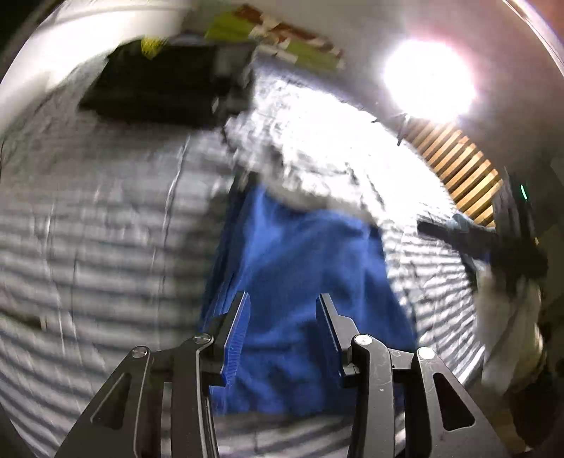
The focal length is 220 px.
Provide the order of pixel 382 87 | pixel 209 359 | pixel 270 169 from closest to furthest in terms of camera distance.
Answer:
pixel 209 359
pixel 270 169
pixel 382 87

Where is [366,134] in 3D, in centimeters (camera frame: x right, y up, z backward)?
(25.1, 31.6, -56.3)

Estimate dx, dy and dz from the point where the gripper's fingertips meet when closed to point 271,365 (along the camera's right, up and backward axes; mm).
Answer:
(-9, -64, -19)

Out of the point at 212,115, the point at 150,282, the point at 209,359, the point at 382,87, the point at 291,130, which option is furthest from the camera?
the point at 382,87

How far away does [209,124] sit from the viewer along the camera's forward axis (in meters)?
0.27

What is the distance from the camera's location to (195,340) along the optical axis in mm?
75

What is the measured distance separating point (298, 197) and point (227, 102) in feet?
0.51

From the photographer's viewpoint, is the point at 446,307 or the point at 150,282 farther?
the point at 446,307

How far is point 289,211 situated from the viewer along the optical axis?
0.23 metres

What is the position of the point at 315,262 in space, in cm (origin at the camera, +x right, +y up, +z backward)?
(3.1, -2.2, -20.6)

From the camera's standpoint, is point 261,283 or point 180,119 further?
point 180,119

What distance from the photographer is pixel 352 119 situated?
1.969 ft

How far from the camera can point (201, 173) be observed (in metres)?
0.23

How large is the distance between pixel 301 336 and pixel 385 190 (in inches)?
13.62

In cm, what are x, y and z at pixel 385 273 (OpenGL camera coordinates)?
(12.3, -4.1, -23.8)

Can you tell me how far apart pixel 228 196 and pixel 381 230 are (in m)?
0.23

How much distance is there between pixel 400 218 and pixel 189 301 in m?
0.37

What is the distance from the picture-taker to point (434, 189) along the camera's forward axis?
0.61 metres

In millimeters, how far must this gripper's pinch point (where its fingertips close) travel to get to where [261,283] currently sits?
53

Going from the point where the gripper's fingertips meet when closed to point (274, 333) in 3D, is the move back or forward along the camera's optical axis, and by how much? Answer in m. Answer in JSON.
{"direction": "forward", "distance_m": 0.033}

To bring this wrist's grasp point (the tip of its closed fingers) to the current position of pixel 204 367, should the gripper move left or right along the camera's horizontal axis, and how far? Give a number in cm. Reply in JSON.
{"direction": "left", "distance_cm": 2.9}

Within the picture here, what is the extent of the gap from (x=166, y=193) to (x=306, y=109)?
436 millimetres

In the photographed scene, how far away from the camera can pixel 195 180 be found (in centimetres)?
21.7

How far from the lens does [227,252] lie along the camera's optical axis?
181 mm

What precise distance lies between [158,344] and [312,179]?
10.90 inches

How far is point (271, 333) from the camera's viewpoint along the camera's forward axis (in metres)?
0.16
